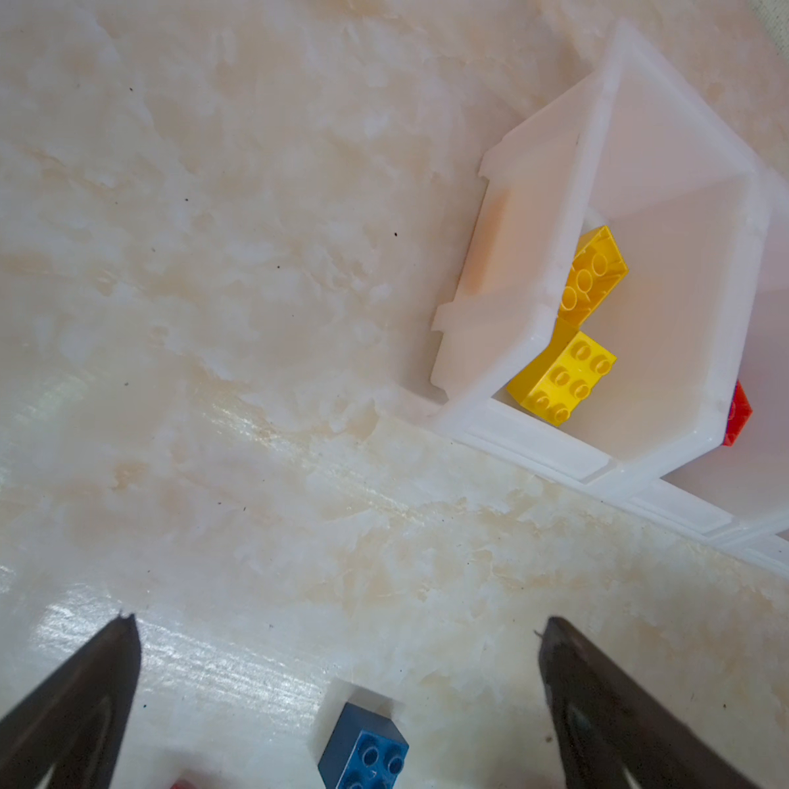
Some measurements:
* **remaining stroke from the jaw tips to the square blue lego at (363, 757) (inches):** 2.1
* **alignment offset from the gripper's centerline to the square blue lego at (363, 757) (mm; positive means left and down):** (-13, 153)
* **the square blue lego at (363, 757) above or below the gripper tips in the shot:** below
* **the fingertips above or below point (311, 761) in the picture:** above
